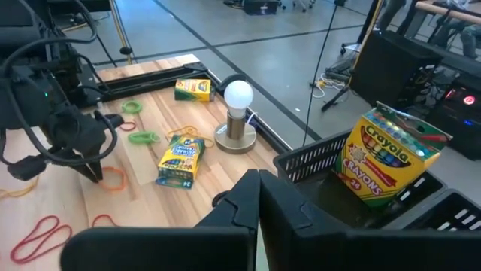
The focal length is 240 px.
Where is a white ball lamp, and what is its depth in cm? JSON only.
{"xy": [234, 135], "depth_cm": 54.8}
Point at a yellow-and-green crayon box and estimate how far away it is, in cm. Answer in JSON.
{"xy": [394, 143], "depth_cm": 23.4}
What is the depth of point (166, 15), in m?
3.878
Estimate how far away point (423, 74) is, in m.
2.027
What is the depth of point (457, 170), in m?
1.764
